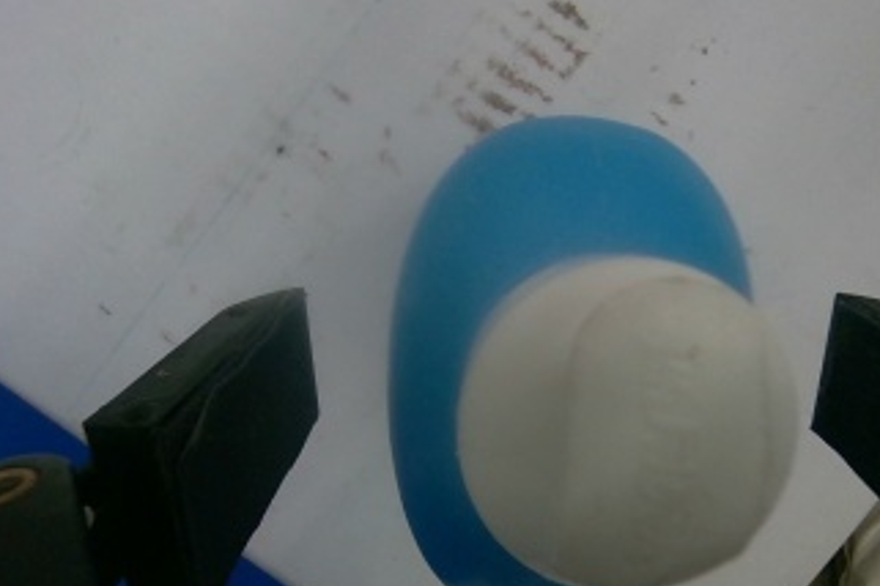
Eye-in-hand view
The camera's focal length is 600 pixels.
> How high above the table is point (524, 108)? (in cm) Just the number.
0.0
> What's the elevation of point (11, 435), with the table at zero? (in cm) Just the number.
2.2
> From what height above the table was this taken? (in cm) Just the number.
24.1
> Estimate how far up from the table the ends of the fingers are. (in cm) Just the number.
12.9
